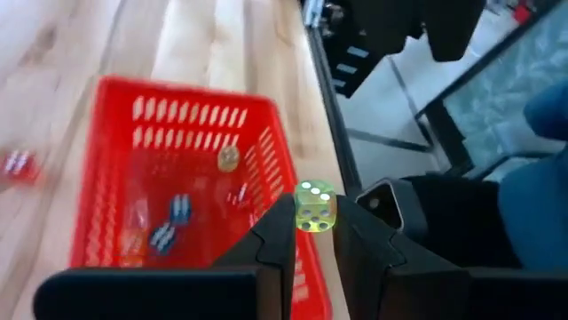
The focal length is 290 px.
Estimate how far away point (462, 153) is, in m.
1.84
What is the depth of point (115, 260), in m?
0.16
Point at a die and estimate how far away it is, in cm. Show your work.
Pixel: (316, 207)
Opposite edges: (315, 180), (315, 232)
Size in pixels = 232 − 180 = 52 px
True size ≈ 1.9 cm
Depth = focal length × true size ÷ size in pixels = 290 × 1.9 ÷ 52 = 10.6 cm
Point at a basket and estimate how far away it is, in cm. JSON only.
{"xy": [106, 116], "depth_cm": 16.4}
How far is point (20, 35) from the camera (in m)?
0.23
